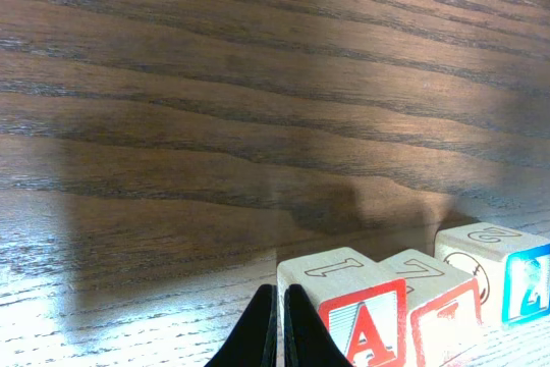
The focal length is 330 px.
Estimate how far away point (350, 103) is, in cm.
11.6
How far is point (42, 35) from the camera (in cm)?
8.2
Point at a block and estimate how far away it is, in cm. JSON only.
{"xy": [507, 256], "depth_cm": 11.4}
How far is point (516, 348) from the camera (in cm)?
17.3
